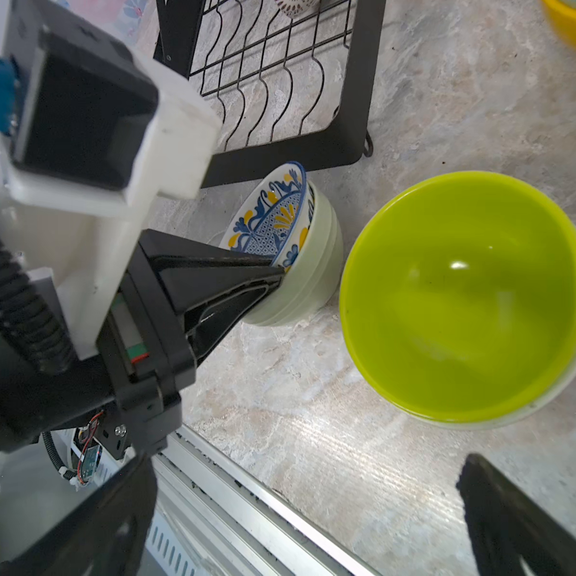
TCP centering move for the dish rack at (282, 73)	left by 1.5 in and up by 5.1 in
forward gripper travel left to the lime green bowl at (471, 305)	4.3 in
side shift to align with the lime green bowl at (471, 305)	right by 3.7 in
fingertip plane to the dish rack at (282, 73)	14.8 in
